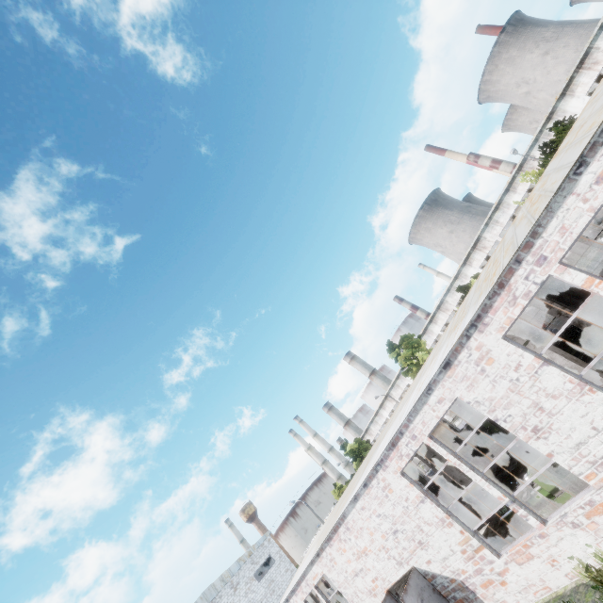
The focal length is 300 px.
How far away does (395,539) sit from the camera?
35.0 ft

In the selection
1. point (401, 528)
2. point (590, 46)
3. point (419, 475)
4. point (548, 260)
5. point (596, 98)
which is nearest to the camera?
point (548, 260)

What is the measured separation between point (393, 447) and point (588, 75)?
3870cm

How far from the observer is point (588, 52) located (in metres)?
27.2

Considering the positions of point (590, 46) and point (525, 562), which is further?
point (590, 46)

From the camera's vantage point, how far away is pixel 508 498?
7.86m

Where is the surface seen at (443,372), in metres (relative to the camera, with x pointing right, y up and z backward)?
(3.83, -1.92, -8.14)

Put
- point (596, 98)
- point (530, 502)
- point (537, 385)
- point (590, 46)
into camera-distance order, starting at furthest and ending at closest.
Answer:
point (590, 46)
point (530, 502)
point (596, 98)
point (537, 385)

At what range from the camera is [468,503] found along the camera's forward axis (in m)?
17.1

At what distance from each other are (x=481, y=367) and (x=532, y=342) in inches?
125

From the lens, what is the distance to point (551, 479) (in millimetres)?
8156

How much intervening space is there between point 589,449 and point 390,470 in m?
5.40

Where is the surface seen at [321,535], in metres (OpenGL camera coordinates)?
(1.13, -13.03, -16.78)

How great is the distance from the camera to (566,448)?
6777 mm

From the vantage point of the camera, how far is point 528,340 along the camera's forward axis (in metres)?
9.25

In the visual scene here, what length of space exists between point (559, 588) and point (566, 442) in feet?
13.8

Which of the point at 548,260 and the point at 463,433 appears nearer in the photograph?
the point at 548,260

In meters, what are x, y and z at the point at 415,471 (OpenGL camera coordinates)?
(9.07, -13.58, -24.08)

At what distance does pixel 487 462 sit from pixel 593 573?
1308 cm

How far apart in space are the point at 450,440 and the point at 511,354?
17585 millimetres

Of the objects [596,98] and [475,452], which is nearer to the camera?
[596,98]

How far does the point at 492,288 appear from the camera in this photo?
22.3 feet

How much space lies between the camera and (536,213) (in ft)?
21.3
